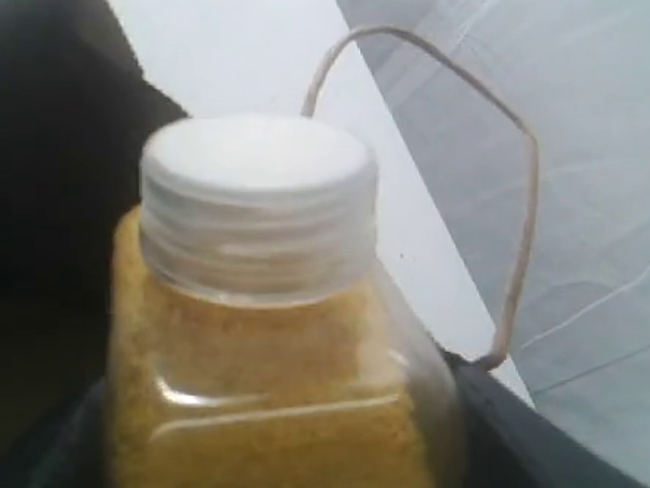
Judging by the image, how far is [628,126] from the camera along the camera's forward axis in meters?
0.67

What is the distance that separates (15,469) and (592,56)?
2.319 feet

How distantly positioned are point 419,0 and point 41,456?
2.775 feet

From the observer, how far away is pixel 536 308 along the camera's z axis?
2.434 feet

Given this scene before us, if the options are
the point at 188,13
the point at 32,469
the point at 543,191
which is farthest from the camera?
the point at 543,191

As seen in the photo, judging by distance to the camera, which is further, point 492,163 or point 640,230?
point 492,163

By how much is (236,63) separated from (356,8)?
337 millimetres

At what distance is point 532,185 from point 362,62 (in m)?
0.22

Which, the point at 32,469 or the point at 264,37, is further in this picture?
the point at 264,37

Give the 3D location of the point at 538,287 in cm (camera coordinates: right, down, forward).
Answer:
(21.1, 4.4, 74.1)

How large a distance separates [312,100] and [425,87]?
0.708ft

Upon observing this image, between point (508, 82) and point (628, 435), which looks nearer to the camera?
point (628, 435)

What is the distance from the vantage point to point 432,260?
2.222ft

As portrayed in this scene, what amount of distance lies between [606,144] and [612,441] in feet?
0.89

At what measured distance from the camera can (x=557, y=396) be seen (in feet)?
2.38

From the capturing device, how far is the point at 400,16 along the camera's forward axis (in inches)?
34.73

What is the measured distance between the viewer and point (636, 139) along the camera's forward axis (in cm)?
66.8

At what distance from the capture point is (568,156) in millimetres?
716

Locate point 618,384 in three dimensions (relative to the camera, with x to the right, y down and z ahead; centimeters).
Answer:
(26.2, 12.6, 67.9)

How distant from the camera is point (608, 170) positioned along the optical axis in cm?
68.7

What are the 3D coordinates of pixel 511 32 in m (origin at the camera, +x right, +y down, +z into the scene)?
(0.192, -0.219, 0.767)

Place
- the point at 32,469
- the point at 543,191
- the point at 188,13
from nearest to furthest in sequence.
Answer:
1. the point at 32,469
2. the point at 188,13
3. the point at 543,191

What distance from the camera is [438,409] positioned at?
4.23 inches
